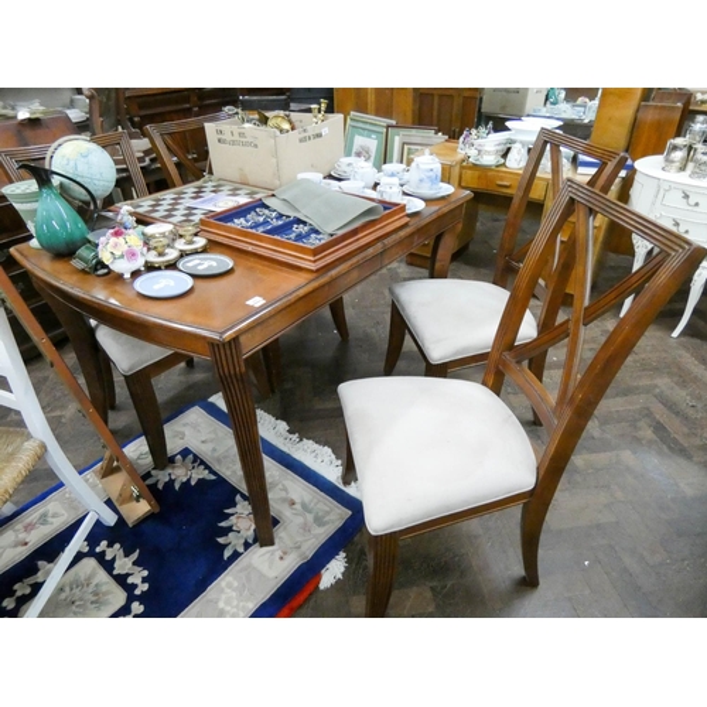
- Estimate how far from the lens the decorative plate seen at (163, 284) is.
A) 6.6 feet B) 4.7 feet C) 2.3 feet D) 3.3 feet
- B
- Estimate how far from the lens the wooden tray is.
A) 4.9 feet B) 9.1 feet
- A
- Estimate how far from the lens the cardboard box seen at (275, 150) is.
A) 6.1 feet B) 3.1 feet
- A
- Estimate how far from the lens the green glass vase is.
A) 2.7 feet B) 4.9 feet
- B
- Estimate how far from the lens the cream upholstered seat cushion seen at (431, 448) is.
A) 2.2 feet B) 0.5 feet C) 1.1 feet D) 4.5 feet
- D
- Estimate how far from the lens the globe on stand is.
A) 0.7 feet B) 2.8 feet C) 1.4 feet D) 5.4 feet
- D
